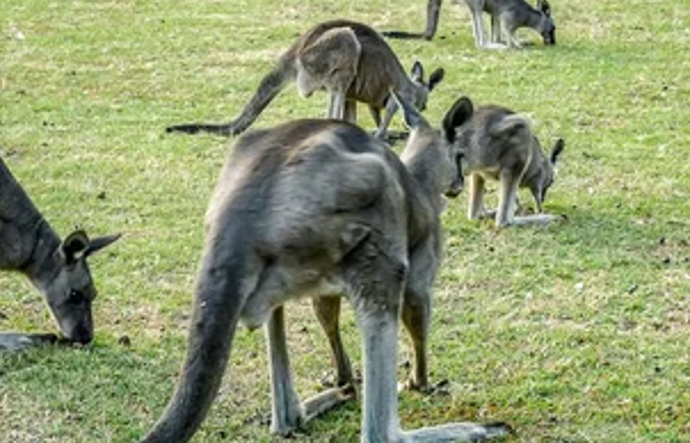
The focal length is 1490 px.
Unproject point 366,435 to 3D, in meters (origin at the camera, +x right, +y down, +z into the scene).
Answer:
(0.06, 0.58, 4.05)

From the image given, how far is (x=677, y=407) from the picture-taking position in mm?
4500

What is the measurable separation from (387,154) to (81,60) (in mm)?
6518

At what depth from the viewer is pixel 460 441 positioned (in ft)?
13.7

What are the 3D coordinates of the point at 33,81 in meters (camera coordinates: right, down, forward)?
(-2.01, -0.91, 9.61)

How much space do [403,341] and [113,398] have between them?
102 centimetres

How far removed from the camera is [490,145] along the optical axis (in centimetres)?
641

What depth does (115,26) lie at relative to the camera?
11935 millimetres

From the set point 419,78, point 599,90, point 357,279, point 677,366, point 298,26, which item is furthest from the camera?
point 298,26

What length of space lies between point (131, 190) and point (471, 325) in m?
2.29

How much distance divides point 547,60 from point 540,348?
589 cm

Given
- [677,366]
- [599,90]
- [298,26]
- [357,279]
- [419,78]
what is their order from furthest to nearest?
[298,26] → [599,90] → [419,78] → [677,366] → [357,279]

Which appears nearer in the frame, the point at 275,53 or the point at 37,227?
the point at 37,227

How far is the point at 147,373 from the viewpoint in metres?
4.82

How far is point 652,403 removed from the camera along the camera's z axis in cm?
454

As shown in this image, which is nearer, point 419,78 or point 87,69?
point 419,78

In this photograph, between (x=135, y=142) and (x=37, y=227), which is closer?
(x=37, y=227)

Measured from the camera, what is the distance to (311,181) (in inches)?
155

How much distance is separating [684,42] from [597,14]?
1.80 metres

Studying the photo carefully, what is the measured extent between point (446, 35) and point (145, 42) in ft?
7.94

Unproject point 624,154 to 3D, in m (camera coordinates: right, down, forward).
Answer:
(1.48, -0.36, 7.80)

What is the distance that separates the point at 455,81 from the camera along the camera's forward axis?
993 centimetres

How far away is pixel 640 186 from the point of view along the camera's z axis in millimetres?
7152
